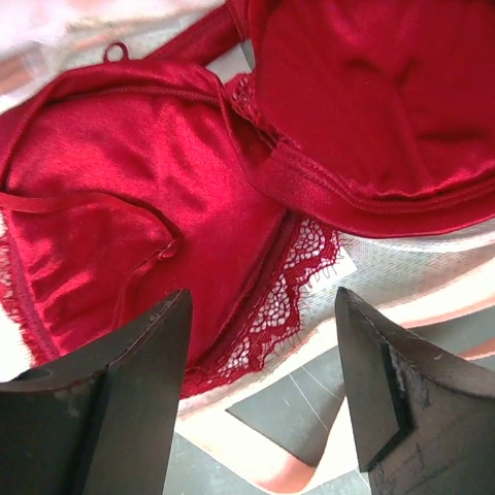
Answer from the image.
> Moving the red bra at pixel (144, 179) which way, left or right, would make it less off-centre in the picture?
right
> If this photo were flipped top-to-bottom, on which side would the bag at pixel (440, 277) appear, left or right?
right
> Which side of the image, left or right, is nearer to the red bra at pixel (144, 179)?
left
